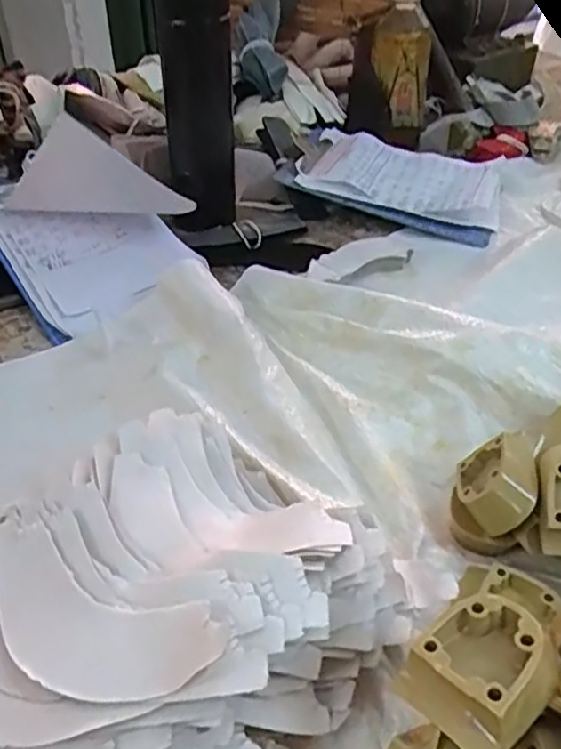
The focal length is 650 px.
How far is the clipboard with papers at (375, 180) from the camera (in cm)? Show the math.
Opposite edges: (277, 170), (498, 226)
True size ≈ 24.0 cm
Apparent size = sqrt((498 - 277)^2 + (226 - 170)^2) = 228 px
Depth = focal length * true size / apparent size = 650 * 24.0 / 228 = 68.4 cm
